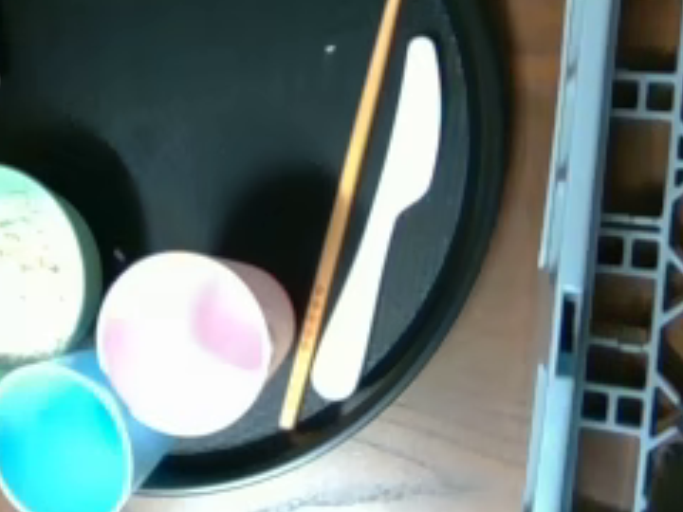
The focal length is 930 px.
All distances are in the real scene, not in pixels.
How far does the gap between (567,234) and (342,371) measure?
143 millimetres

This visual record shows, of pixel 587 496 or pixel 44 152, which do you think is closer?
pixel 587 496

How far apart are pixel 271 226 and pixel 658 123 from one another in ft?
0.59

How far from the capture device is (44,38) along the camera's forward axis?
481mm

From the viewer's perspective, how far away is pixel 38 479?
413mm

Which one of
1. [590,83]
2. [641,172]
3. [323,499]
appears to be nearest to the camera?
[590,83]

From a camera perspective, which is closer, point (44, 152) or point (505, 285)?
point (505, 285)

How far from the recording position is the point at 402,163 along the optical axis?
44.2cm

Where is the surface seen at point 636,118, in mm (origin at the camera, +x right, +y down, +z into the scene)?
(124, -60, 421)

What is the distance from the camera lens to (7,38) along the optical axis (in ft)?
1.59

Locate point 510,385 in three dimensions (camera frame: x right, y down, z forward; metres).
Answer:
(0.075, 0.059, 0.450)

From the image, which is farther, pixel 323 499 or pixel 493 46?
pixel 323 499

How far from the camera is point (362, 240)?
44.9 cm

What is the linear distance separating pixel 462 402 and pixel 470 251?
7.4 cm

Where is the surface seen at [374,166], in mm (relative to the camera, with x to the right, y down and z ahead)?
(14, -43, 447)

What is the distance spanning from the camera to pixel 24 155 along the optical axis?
48.6cm

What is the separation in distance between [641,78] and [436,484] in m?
0.21

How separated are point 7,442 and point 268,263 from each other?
15.2 cm

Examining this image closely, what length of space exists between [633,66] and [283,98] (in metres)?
0.16

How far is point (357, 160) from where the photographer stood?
44.9 centimetres

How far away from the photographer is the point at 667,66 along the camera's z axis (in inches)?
16.54

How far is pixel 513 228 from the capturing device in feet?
1.46

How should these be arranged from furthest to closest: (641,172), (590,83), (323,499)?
(323,499) → (641,172) → (590,83)
